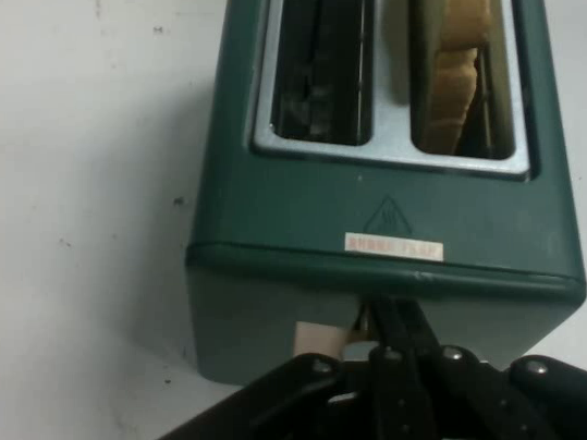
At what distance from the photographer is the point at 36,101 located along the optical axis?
0.405 m

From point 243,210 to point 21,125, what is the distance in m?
0.247

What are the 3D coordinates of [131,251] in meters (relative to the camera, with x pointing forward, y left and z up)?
(0.368, 0.091, -0.017)

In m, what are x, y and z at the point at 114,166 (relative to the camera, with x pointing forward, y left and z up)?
(0.391, 0.106, 0.032)

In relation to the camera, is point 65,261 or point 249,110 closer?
point 249,110

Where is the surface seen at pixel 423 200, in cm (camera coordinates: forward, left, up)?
(21.1, -4.1, 0.6)

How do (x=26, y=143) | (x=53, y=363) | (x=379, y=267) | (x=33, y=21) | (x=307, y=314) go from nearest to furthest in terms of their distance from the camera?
(x=379, y=267) < (x=307, y=314) < (x=53, y=363) < (x=26, y=143) < (x=33, y=21)

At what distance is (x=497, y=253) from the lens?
205 mm

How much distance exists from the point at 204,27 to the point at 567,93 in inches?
9.70

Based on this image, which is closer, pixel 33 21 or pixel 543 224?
pixel 543 224

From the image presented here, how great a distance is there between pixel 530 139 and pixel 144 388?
0.729ft

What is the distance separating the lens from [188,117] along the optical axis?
41.0 centimetres

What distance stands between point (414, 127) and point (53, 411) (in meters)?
0.223

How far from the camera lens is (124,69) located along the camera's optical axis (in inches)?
16.58

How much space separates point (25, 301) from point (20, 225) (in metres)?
0.045

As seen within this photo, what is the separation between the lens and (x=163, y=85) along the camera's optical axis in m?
0.418

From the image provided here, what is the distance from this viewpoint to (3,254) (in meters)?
0.361

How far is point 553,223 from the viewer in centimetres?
21.1

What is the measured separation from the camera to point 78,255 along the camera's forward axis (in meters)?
0.365

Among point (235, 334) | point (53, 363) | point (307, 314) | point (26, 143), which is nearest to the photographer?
point (307, 314)

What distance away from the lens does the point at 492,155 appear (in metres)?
0.236

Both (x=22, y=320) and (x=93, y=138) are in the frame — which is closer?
(x=22, y=320)

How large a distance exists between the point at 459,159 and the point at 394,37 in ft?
0.185
